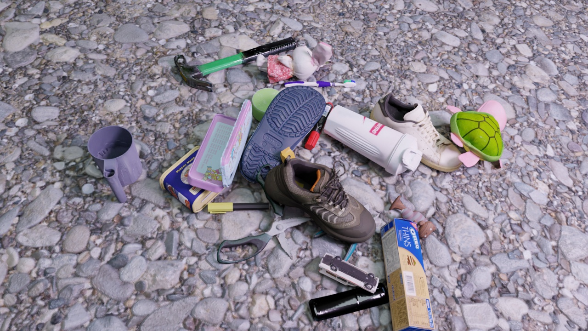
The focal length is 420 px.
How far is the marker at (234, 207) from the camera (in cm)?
86.1
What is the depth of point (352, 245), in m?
0.84
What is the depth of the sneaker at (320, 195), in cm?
79.5
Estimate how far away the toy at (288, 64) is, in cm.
105.5
